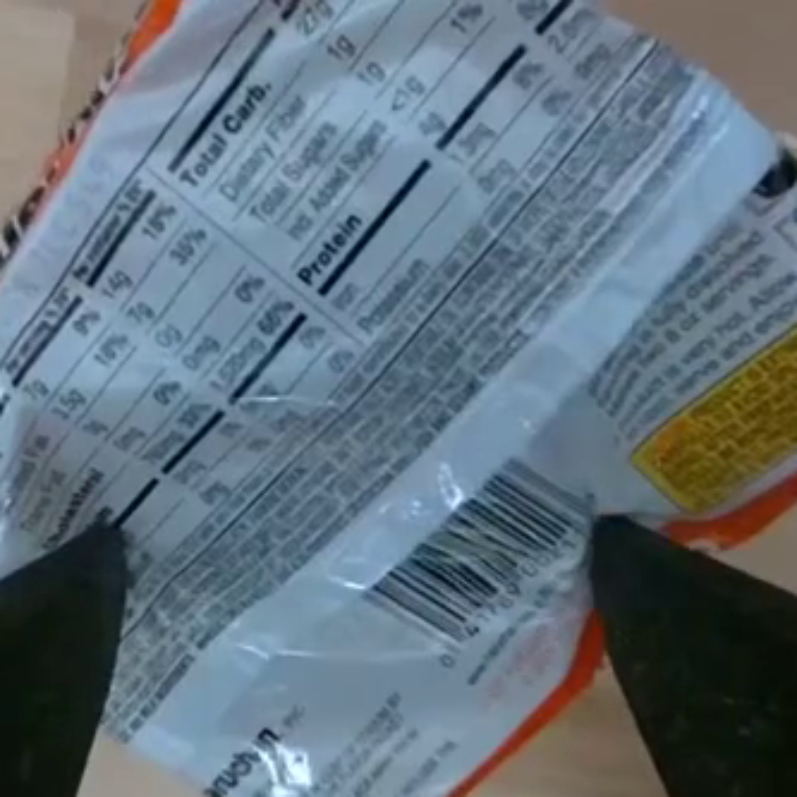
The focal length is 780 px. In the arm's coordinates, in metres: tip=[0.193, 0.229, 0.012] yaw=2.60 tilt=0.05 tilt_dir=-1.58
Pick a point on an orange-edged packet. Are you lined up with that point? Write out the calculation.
Orange-edged packet: at (384, 305)
Spot straight below the gripper: (363, 561)
Offset right in the picture ≈ 0.001 m
Offset up in the picture ≈ 0.037 m
Picture right, in the arm's axes = (cos(yaw), sin(yaw)) = (cos(2.60), sin(2.60)) = (-0.857, 0.516)
Picture up, in the arm's axes = (-sin(yaw), cos(yaw)) = (-0.516, -0.857)
Move = offset right × picture right + offset up × picture up = 0.001 × (-0.857, 0.516) + 0.037 × (-0.516, -0.857) = (-0.020, -0.031) m
New position = tip + move = (0.193, 0.229) + (-0.020, -0.031) = (0.173, 0.198) m
Distance to move = √((-0.020)² + (-0.031)²) = 0.037 m
Lined up (within 0.02 m)? 0.037 ≥ 0.02, so no
